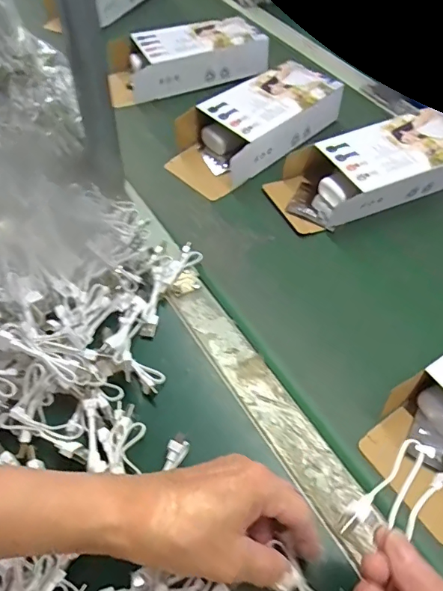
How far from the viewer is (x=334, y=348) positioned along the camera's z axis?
1.407ft

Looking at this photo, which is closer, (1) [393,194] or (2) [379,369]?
(2) [379,369]

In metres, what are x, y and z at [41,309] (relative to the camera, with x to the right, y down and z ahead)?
(-0.149, 0.011, 0.368)

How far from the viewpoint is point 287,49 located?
704 millimetres

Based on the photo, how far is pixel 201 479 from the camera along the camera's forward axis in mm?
258

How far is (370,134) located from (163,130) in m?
0.28

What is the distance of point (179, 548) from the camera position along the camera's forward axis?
23.4cm

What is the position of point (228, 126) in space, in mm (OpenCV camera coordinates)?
(9, -209, 546)

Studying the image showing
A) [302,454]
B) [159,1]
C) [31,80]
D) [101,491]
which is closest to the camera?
[101,491]

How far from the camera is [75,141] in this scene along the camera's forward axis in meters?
0.51

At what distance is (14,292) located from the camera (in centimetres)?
35.9

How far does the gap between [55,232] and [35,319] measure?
0.261ft

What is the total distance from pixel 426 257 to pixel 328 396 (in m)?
0.22

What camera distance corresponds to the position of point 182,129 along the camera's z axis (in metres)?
0.58

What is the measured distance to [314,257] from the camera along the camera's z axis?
0.49m

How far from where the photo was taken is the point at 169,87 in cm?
66.4

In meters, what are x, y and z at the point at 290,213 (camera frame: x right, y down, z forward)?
(0.081, -0.096, 0.521)

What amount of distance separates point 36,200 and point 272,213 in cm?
26.2

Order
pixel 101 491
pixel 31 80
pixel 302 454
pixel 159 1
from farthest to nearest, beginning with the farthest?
1. pixel 159 1
2. pixel 31 80
3. pixel 302 454
4. pixel 101 491

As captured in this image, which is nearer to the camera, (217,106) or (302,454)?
(302,454)

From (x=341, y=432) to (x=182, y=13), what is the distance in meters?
0.88

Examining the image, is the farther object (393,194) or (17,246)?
(393,194)

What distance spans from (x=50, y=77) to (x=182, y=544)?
1.545ft
